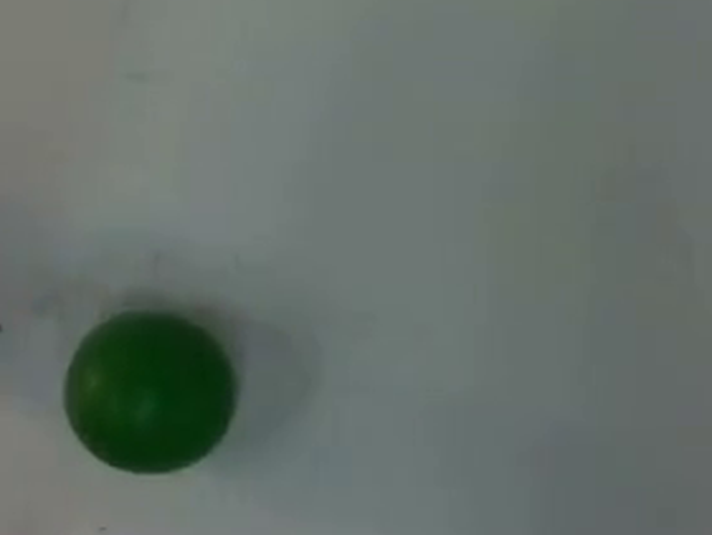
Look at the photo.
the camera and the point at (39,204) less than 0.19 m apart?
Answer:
no
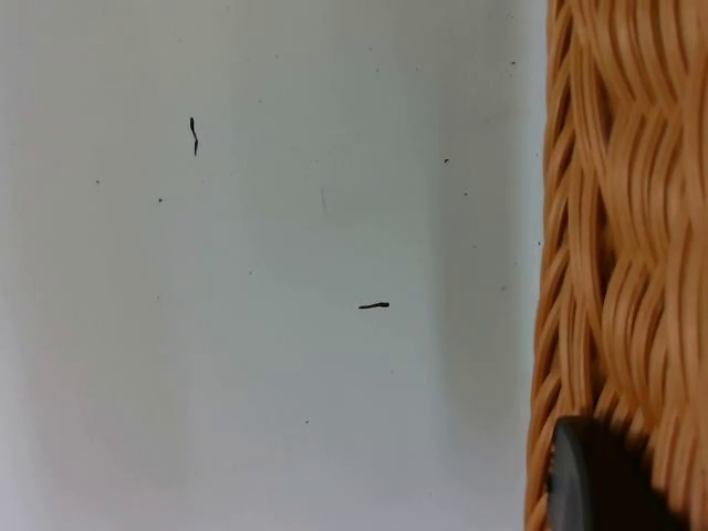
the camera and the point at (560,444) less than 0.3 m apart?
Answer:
yes
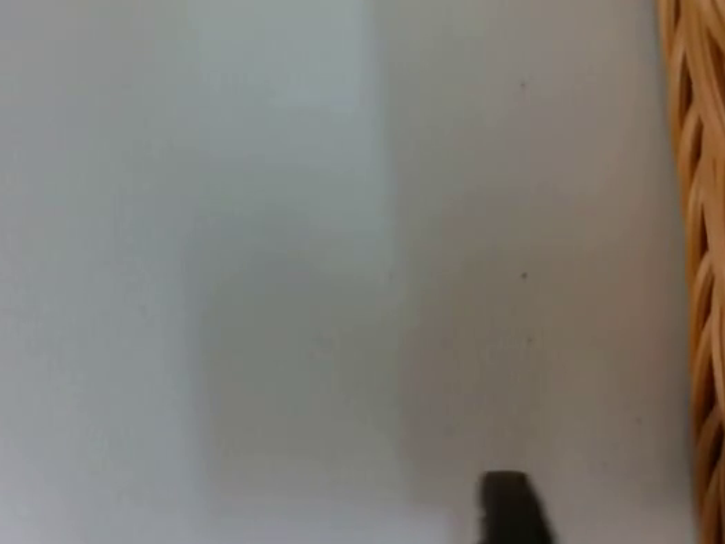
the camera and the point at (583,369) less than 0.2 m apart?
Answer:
yes
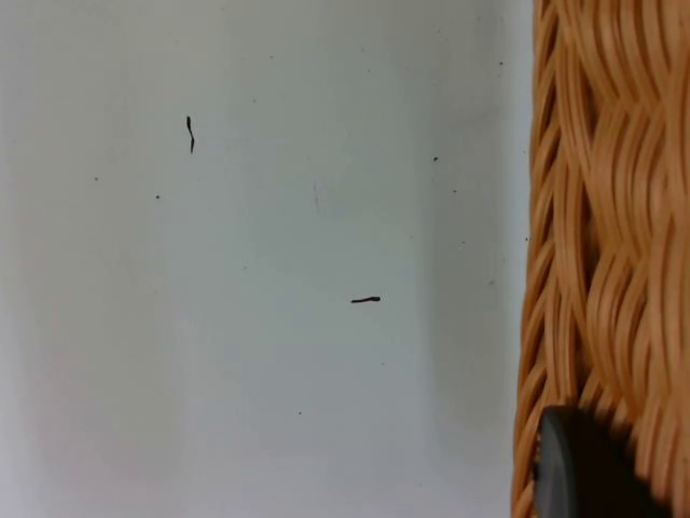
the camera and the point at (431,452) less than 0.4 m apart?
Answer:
yes
